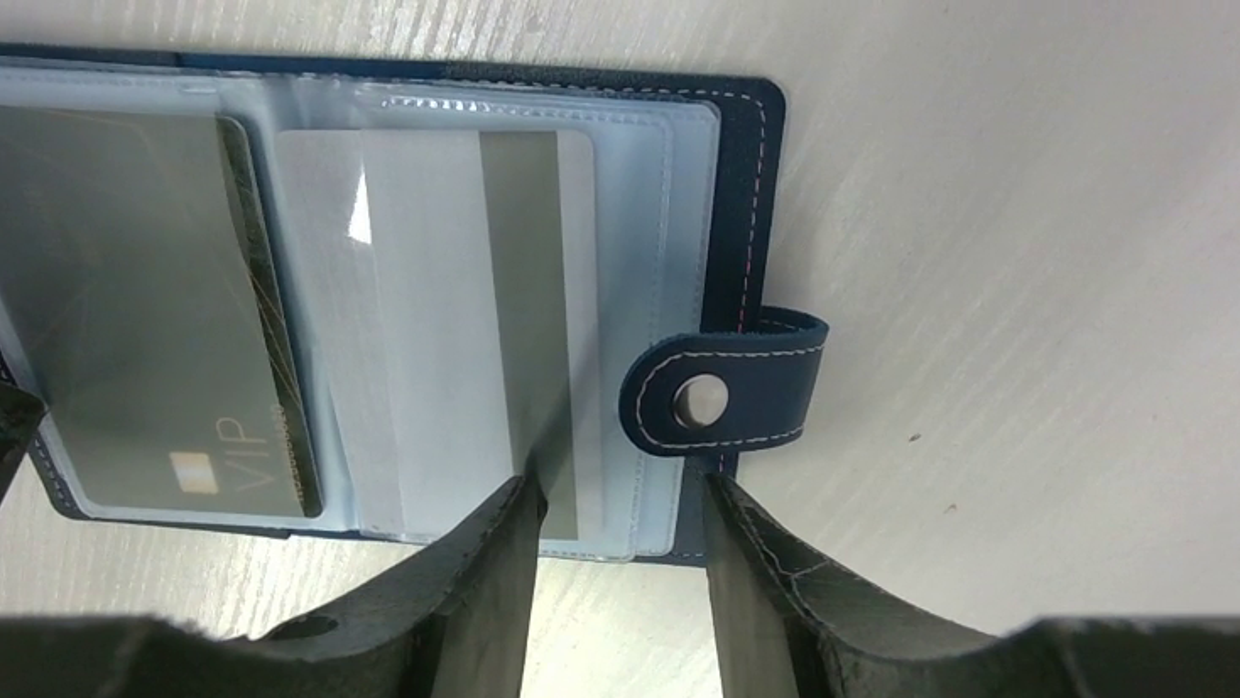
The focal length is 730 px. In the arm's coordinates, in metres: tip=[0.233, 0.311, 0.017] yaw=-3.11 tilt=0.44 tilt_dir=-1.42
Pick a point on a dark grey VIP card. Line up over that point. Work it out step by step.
Dark grey VIP card: pixel (108, 201)
Going straight down, the gripper lands at: (619, 471)
Error right in the picture ≈ -0.093 m
Error up in the picture ≈ 0.056 m
Picture right, in the arm's axes = (cos(yaw), sin(yaw)) = (cos(-3.11), sin(-3.11)) = (-1.000, -0.032)
Picture up, in the arm's axes = (-sin(yaw), cos(yaw)) = (0.032, -1.000)
Move = error right × picture right + error up × picture up = -0.093 × (-1.000, -0.032) + 0.056 × (0.032, -1.000) = (0.095, -0.053) m
New position = tip + move = (0.233, 0.311) + (0.095, -0.053) = (0.328, 0.258) m
Length of the move = √(0.095² + (-0.053)²) = 0.109 m
Already lined up (within 0.02 m)? 0.109 ≥ 0.02, so no
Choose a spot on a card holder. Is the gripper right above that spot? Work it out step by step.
Card holder: pixel (511, 210)
Going straight down, the gripper lands at: (619, 471)
Error right in the picture ≈ -0.018 m
Error up in the picture ≈ 0.056 m
Picture right, in the arm's axes = (cos(yaw), sin(yaw)) = (cos(-3.11), sin(-3.11)) = (-1.000, -0.032)
Picture up, in the arm's axes = (-sin(yaw), cos(yaw)) = (0.032, -1.000)
Move = error right × picture right + error up × picture up = -0.018 × (-1.000, -0.032) + 0.056 × (0.032, -1.000) = (0.020, -0.055) m
New position = tip + move = (0.233, 0.311) + (0.020, -0.055) = (0.253, 0.256) m
Length of the move = √(0.020² + (-0.055)²) = 0.059 m
Lined up (within 0.02 m)? 0.059 ≥ 0.02, so no
